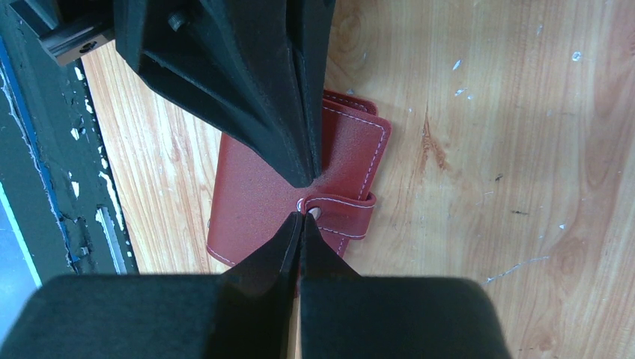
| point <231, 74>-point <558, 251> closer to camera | point <231, 74> |
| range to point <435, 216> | 15 cm |
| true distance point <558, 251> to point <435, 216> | 5 cm |
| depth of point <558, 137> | 13 cm |
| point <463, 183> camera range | 14 cm |
